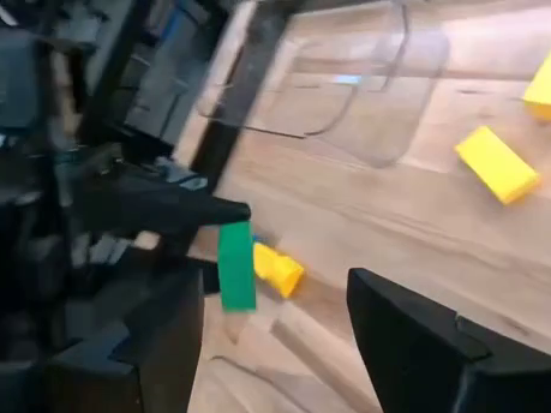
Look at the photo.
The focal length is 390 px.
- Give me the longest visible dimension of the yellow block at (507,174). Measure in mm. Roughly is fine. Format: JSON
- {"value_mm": 61}
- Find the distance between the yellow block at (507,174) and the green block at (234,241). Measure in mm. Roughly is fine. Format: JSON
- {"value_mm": 234}
